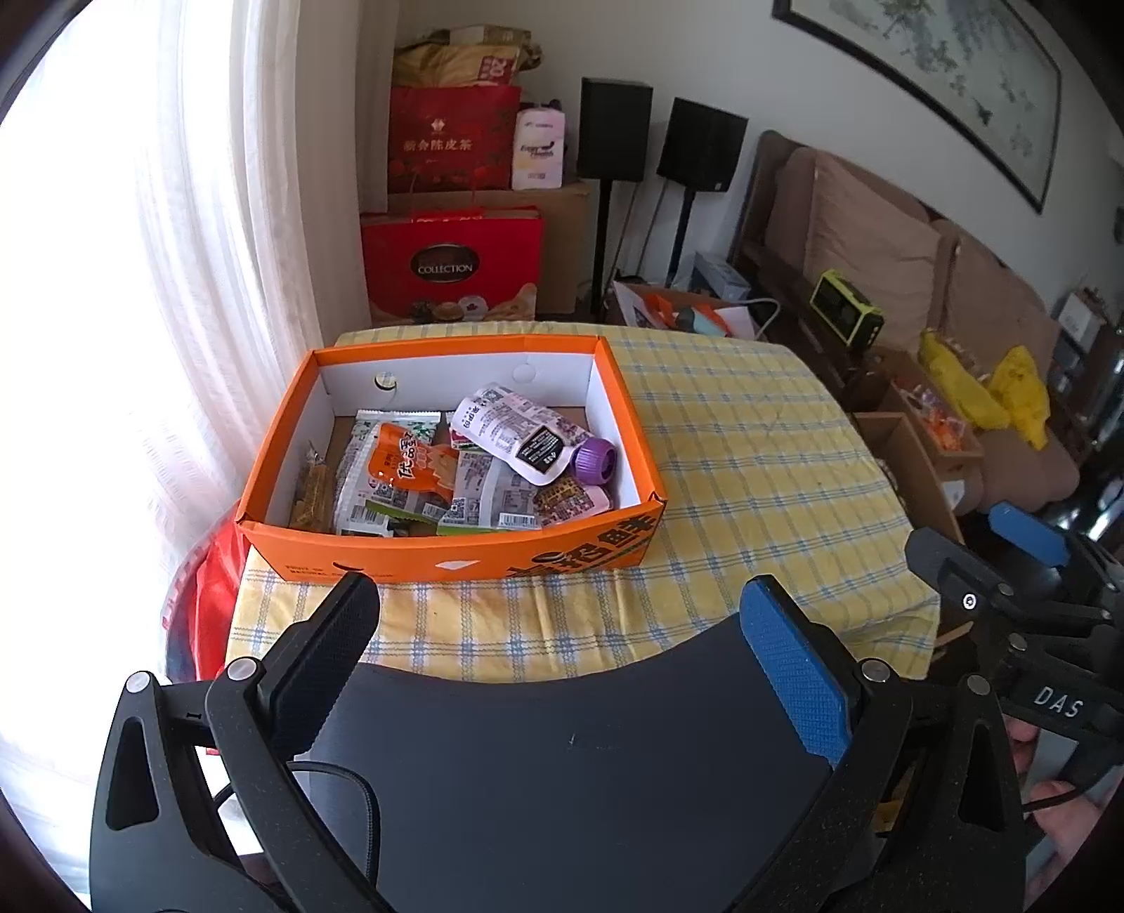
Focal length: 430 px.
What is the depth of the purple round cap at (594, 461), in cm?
28.0
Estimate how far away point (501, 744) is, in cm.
17.0
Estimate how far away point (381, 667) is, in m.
0.20
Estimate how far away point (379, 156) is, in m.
0.57
